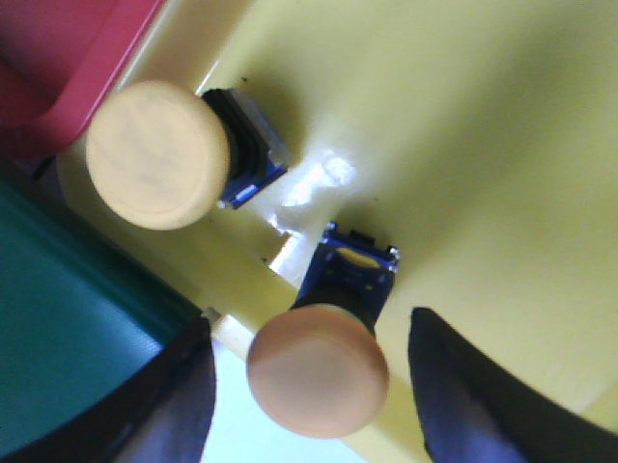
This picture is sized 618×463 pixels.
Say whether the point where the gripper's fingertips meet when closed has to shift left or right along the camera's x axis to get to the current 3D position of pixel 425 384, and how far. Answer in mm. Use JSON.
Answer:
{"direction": "right", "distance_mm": 23}

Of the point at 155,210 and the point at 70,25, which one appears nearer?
the point at 155,210

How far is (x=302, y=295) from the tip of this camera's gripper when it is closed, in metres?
0.049

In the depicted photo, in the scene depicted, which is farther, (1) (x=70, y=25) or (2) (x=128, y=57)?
(1) (x=70, y=25)

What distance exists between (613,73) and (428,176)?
72mm

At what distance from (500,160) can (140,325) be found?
138mm

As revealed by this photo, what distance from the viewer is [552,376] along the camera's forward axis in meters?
0.189

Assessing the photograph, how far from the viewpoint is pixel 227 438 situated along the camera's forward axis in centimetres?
21.8

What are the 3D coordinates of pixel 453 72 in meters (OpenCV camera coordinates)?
(0.054, -0.055, 0.177)

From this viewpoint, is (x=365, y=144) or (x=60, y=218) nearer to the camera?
(x=60, y=218)

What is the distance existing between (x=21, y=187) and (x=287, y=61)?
0.103 meters

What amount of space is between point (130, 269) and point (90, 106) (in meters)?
0.064

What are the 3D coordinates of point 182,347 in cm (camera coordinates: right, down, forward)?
(-2.5, 2.5, 9.5)

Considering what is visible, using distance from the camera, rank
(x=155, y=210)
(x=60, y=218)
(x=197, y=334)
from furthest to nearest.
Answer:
(x=60, y=218) > (x=155, y=210) > (x=197, y=334)

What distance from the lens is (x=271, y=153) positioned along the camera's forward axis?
6.71 inches

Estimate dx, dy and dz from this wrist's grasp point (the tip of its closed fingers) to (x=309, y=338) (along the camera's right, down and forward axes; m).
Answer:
(-0.002, -0.003, 0.001)

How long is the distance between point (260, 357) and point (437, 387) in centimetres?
4.6

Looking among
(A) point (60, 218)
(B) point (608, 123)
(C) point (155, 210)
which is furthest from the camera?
(B) point (608, 123)

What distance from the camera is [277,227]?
0.199 meters

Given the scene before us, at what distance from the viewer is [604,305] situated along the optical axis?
7.15 inches

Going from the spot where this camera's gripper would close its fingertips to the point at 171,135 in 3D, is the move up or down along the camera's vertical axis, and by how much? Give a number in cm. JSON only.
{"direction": "up", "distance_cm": 5.3}

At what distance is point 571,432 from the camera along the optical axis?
6.5cm

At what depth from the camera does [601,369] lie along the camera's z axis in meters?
0.186

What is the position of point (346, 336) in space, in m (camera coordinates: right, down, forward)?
(0.010, 0.029, 0.118)

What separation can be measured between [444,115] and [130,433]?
6.02 inches

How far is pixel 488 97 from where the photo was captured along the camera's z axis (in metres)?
0.177

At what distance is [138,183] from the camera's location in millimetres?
124
